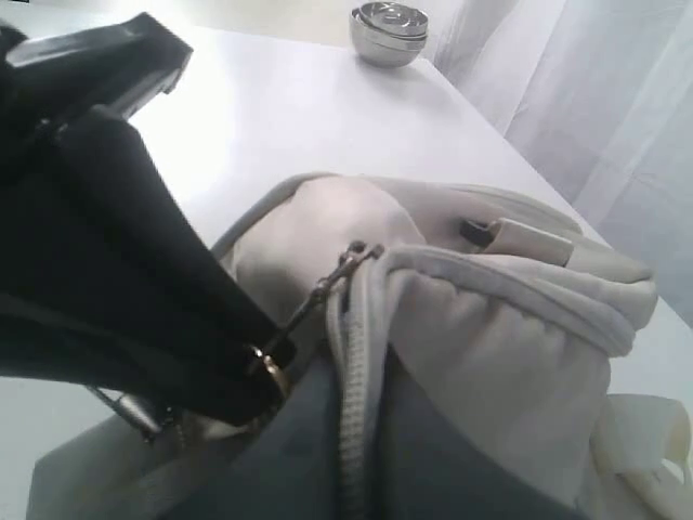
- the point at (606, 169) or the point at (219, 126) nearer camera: the point at (219, 126)
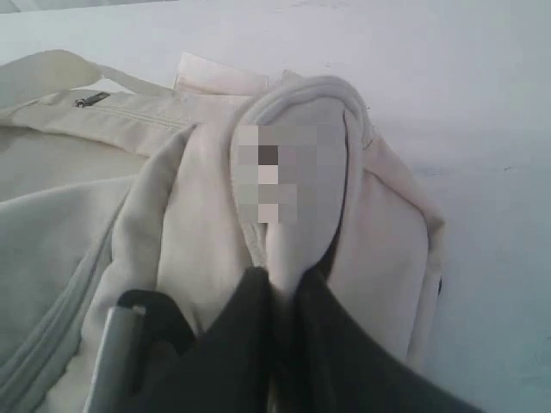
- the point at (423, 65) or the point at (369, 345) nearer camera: the point at (369, 345)
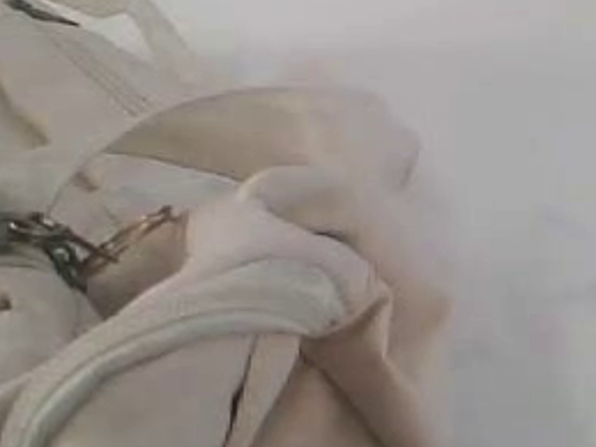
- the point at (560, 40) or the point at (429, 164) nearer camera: the point at (429, 164)
